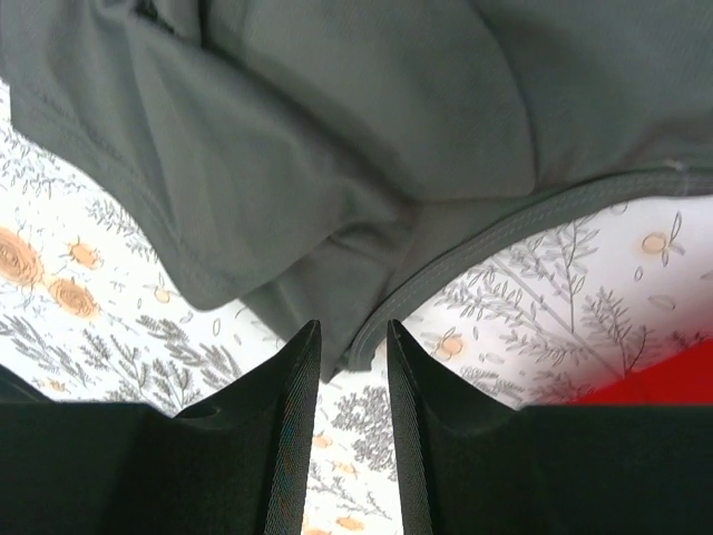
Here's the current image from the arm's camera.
The spot at (410, 247) lies at roughly 189 millimetres from the camera.
The spot at (341, 35) lies at roughly 155 millimetres from the camera.
The spot at (304, 244) lies at roughly 178 millimetres from the camera.
